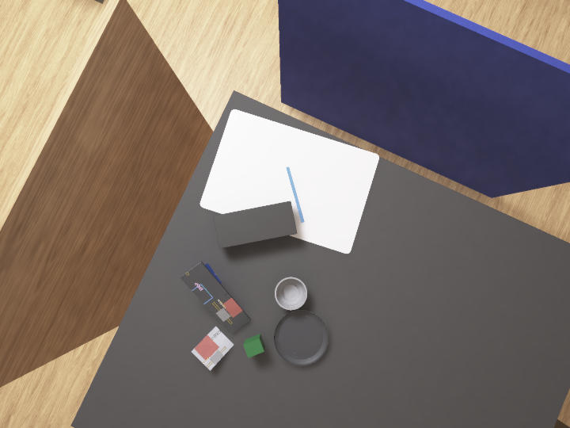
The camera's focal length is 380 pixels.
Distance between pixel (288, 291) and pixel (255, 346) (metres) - 0.16 meters
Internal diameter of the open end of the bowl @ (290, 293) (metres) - 0.08 meters
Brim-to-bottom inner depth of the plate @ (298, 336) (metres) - 0.01 meters
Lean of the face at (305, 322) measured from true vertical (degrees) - 90 deg
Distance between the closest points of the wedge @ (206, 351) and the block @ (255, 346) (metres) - 0.03 meters
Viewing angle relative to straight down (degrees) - 4 deg
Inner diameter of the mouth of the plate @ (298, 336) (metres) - 0.14 meters
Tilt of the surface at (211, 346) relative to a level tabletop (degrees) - 18 deg
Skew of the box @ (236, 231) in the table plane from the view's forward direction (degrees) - 79 deg
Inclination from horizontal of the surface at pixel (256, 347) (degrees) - 0 deg
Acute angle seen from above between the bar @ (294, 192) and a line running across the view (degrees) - 74 deg
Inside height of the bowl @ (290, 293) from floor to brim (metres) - 0.03 meters
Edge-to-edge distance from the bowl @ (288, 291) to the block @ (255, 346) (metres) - 0.10 meters
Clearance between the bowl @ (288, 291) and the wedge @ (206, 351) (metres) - 0.17 meters
